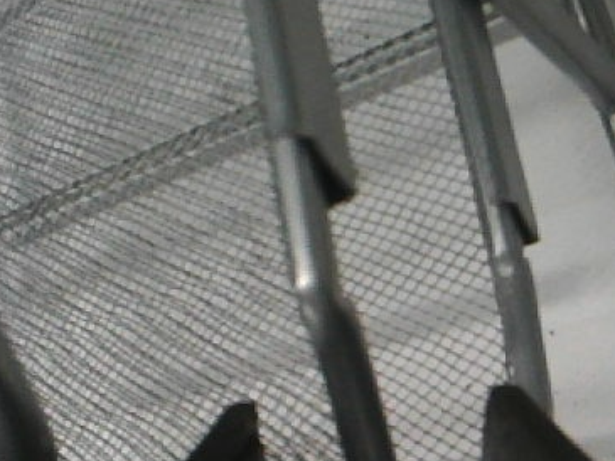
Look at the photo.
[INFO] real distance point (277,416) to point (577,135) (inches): 5
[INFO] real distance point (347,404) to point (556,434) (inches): 1
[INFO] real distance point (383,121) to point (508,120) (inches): 4
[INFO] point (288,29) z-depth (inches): 4
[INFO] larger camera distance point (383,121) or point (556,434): point (383,121)
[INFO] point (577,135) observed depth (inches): 8
